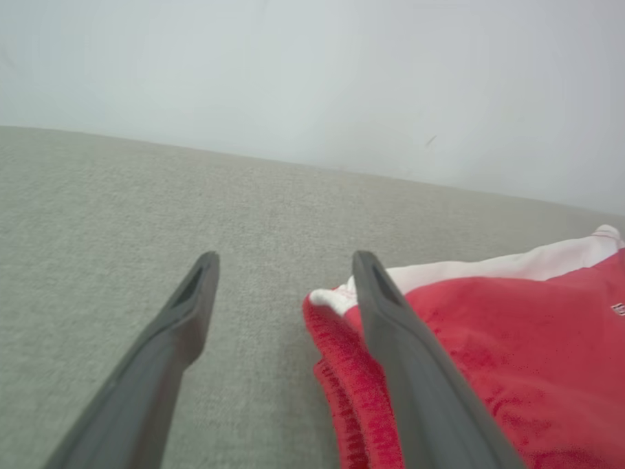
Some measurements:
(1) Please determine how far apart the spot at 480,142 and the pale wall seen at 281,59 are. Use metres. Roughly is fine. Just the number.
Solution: 0.33
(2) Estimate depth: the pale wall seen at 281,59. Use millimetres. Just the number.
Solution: 449
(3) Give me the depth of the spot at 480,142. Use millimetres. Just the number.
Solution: 543
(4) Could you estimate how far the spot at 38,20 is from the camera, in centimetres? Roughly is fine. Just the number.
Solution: 39
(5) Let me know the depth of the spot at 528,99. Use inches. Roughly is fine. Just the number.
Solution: 20
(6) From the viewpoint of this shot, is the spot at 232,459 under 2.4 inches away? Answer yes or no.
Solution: No
